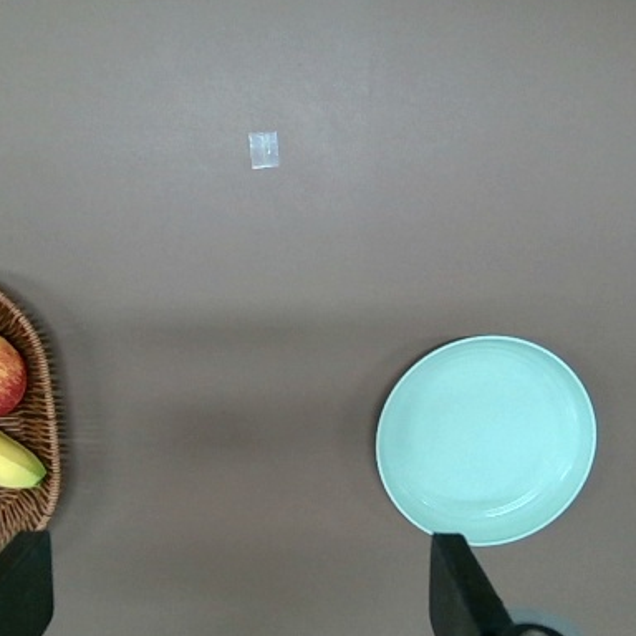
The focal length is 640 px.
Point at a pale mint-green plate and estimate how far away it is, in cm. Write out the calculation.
Position in the image: (486, 428)
Endpoints: (376, 440), (595, 440)
Span in the image = 595 - 376 = 219 px
True span ≈ 19.6 cm
Depth = focal length × true span / span in the image = 640 × 19.6 / 219 = 57.3 cm
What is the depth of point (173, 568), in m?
0.615
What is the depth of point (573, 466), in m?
0.583
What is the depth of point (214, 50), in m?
0.539
